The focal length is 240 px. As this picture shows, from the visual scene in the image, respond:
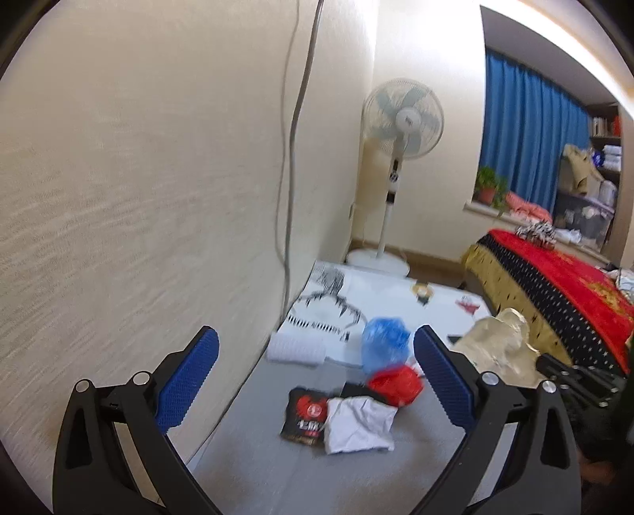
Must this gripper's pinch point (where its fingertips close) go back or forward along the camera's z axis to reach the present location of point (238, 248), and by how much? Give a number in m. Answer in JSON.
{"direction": "forward", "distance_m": 0.111}

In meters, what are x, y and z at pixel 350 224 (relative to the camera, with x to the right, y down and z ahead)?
(0.196, -0.209, 1.464)

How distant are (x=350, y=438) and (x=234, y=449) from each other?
0.440 ft

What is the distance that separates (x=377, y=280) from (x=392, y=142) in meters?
0.890

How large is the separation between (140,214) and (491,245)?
122.2 cm

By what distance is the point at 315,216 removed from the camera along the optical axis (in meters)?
0.541

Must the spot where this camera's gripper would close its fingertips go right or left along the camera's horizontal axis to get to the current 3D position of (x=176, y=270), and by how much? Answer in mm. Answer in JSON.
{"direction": "left", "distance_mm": 102}

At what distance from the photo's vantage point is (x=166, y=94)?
100 millimetres

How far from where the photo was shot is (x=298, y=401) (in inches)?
10.93

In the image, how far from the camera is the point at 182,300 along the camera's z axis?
16.6 cm

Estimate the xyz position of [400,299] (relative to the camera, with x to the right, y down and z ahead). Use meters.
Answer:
(0.192, 0.095, 0.545)

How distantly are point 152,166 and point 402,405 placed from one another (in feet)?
1.243

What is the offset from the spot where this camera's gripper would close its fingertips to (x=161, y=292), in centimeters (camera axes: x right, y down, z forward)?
(-10.8, -1.1, 1.2)

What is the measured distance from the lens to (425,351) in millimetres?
94

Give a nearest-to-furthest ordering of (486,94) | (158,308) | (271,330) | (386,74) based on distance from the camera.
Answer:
(158,308)
(271,330)
(386,74)
(486,94)

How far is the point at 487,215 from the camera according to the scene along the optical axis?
1366mm

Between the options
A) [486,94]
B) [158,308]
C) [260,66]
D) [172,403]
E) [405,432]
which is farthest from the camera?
[486,94]

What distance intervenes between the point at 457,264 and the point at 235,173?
170.9 centimetres

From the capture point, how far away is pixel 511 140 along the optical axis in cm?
155.6

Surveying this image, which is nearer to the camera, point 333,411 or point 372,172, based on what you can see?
point 333,411

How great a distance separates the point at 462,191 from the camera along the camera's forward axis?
4.477 ft

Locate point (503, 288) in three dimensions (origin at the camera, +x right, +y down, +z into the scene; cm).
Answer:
(71.8, 11.5, 74.0)

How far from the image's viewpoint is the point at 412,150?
3.731 feet

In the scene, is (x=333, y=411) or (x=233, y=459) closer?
(x=233, y=459)

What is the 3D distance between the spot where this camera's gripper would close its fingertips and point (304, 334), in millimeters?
295

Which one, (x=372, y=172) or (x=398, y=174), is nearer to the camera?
(x=398, y=174)

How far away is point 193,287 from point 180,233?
0.048m
